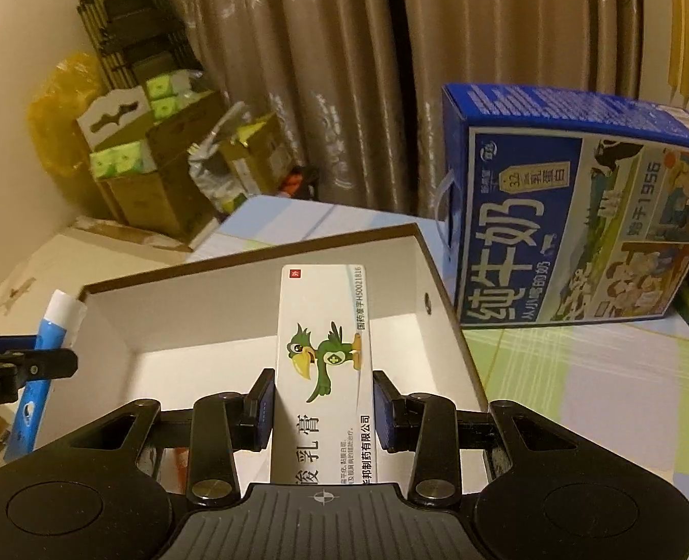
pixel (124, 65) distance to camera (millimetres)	1276
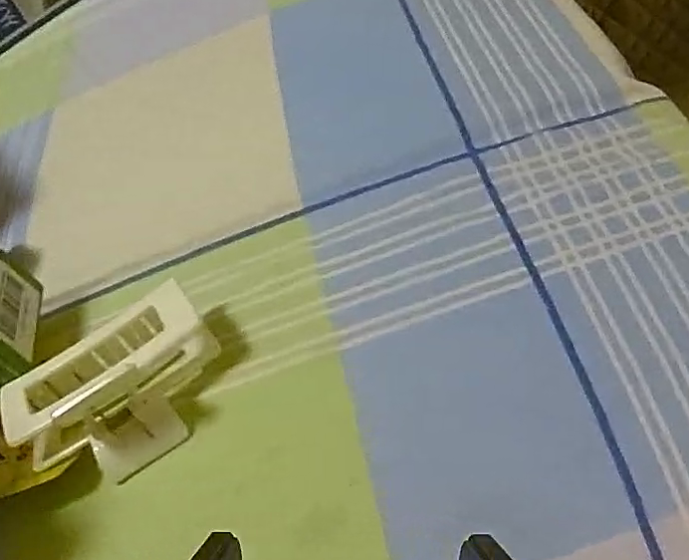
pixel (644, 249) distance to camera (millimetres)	260
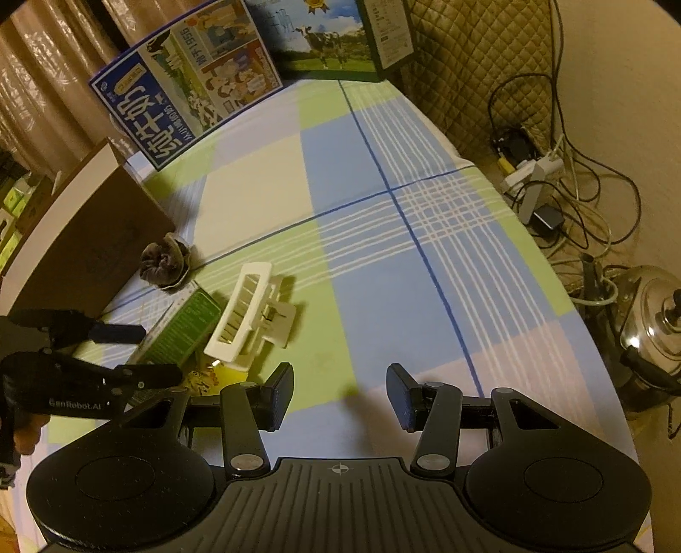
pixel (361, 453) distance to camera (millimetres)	186
